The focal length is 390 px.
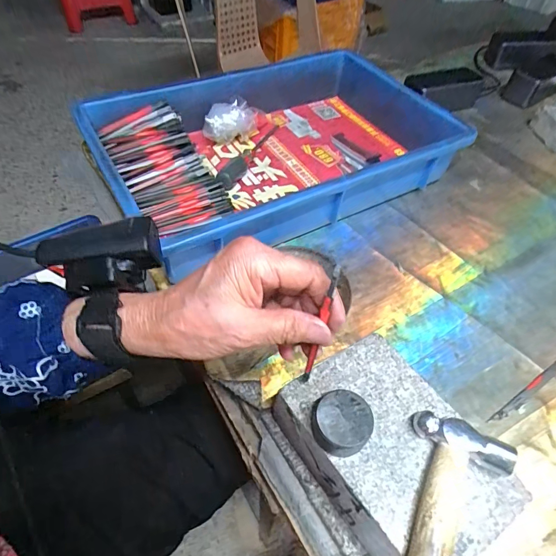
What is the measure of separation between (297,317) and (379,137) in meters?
0.474

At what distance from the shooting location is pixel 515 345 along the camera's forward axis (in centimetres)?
38.9

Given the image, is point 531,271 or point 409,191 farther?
point 409,191

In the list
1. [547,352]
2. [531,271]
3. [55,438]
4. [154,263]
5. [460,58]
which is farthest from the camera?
[460,58]

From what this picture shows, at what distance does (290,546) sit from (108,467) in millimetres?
531

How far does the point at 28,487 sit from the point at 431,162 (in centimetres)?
52.4

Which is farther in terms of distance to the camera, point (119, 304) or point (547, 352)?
point (547, 352)

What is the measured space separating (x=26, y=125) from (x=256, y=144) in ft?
4.220

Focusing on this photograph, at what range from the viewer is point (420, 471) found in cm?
25.3

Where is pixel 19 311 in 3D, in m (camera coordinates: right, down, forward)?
(-0.154, 0.020, 0.233)

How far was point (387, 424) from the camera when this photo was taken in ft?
0.890

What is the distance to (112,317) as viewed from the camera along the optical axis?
22.7 cm

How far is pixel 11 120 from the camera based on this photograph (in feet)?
4.692

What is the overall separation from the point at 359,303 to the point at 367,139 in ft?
1.029

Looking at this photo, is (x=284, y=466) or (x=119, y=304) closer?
(x=119, y=304)

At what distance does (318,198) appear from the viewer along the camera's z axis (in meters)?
0.410

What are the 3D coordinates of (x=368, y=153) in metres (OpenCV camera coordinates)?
(0.136, -0.186, 0.587)

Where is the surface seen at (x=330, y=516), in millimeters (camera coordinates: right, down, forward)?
(37, 170, 279)

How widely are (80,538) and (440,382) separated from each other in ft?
1.071

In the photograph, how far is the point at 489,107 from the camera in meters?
0.692

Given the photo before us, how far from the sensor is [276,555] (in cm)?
71.3

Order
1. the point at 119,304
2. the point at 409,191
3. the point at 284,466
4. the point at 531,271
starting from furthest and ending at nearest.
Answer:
1. the point at 409,191
2. the point at 531,271
3. the point at 284,466
4. the point at 119,304

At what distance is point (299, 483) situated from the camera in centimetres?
29.5
